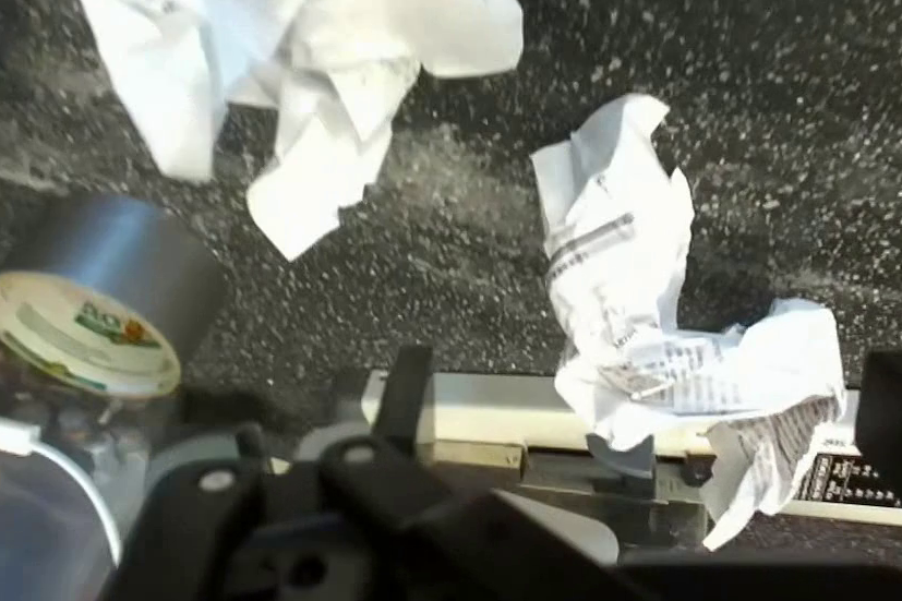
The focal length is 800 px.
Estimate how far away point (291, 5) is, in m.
0.190
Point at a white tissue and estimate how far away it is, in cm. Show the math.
Position in the image: (651, 376)
Edges: (535, 153), (797, 481)
Size in pixels = √((797 - 535)² + (481 - 153)²) = 420 px
True size ≈ 14.0 cm
Distance = focal length × true size / size in pixels = 800 × 14.0 / 420 = 26.7 cm
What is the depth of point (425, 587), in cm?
9.2
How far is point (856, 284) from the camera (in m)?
0.296
